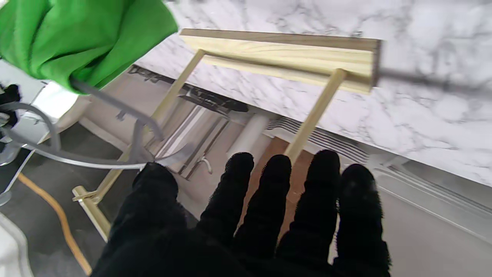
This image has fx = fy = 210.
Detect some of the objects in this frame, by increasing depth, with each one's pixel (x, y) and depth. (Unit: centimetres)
- green cloth: [92, 42], 25.3 cm
- white cylinder: [255, 127], 59.5 cm
- orange cable: [80, 257], 63.3 cm

